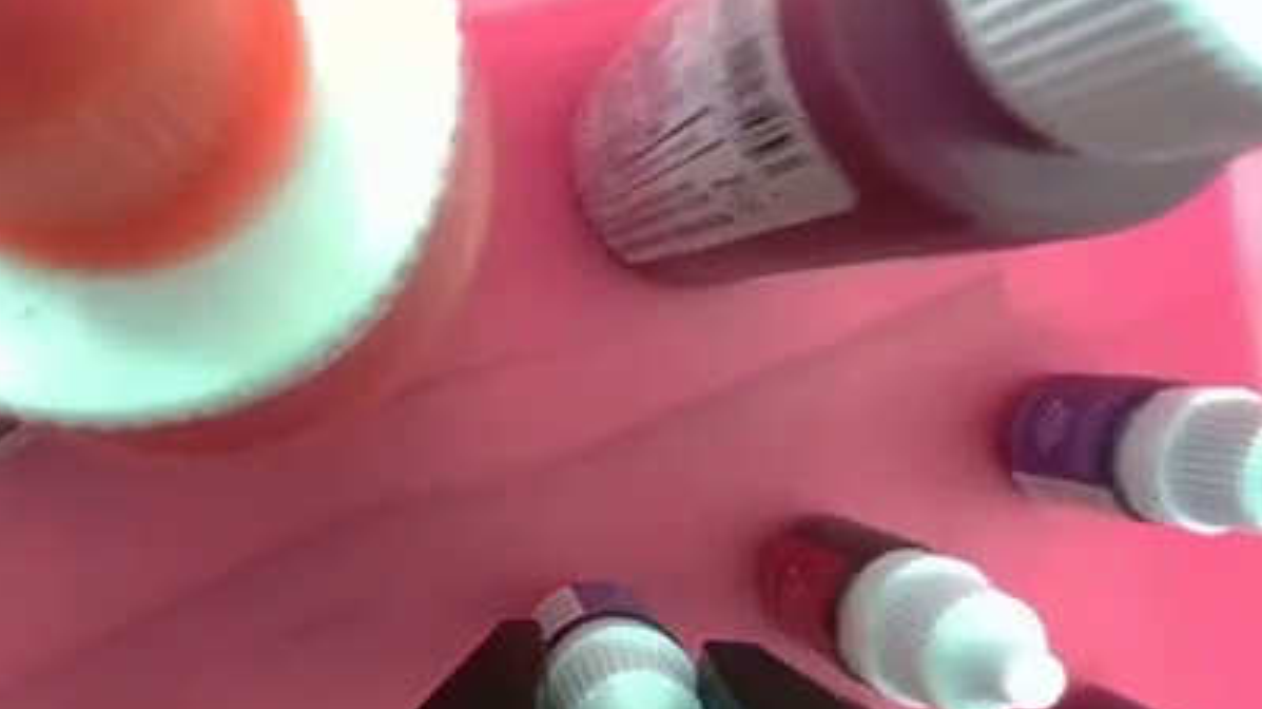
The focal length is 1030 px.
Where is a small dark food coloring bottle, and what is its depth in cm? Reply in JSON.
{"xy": [1203, 457], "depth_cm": 11.6}
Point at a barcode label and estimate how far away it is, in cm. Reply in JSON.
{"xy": [703, 166], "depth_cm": 9.0}
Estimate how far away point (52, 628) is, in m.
0.13
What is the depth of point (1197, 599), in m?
0.16
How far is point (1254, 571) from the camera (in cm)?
16.2
